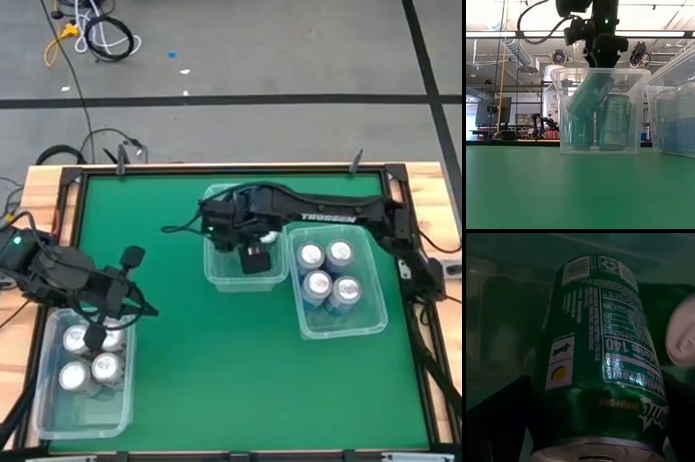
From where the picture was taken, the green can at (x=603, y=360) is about 8.0 cm away.
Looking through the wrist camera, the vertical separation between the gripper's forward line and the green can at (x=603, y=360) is 2.3 cm up.
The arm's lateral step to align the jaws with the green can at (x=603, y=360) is 0.3 cm to the right.
